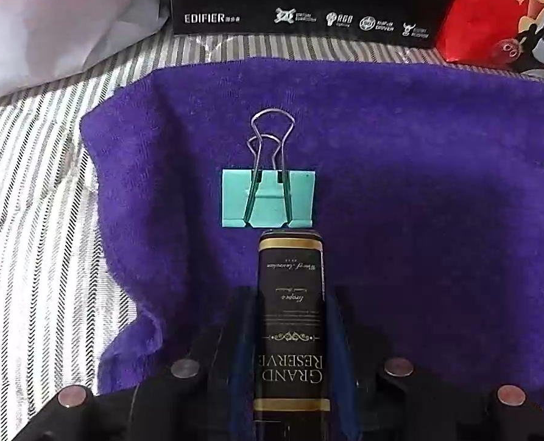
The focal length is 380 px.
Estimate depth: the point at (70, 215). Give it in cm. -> 17.3 centimeters
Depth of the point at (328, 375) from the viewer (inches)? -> 4.2 inches
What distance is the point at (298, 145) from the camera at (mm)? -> 196 millimeters
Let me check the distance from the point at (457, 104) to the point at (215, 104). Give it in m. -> 0.150 meters
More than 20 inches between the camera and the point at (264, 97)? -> no
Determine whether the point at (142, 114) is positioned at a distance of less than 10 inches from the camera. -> yes
